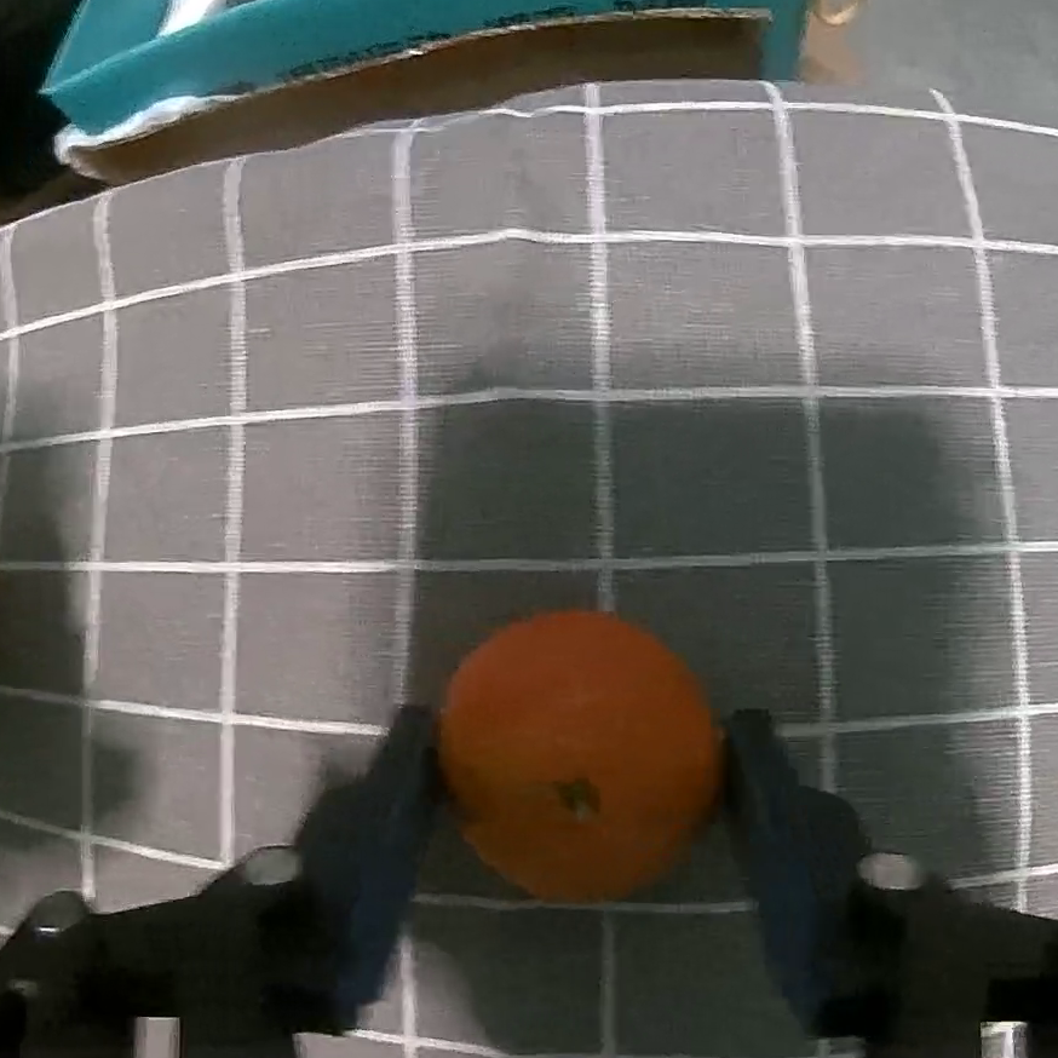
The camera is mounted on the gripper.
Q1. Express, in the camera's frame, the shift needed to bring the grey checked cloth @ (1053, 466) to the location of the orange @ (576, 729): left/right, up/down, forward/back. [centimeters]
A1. left 9.7 / down 4.0 / back 3.3

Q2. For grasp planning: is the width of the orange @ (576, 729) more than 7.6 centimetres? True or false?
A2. False.

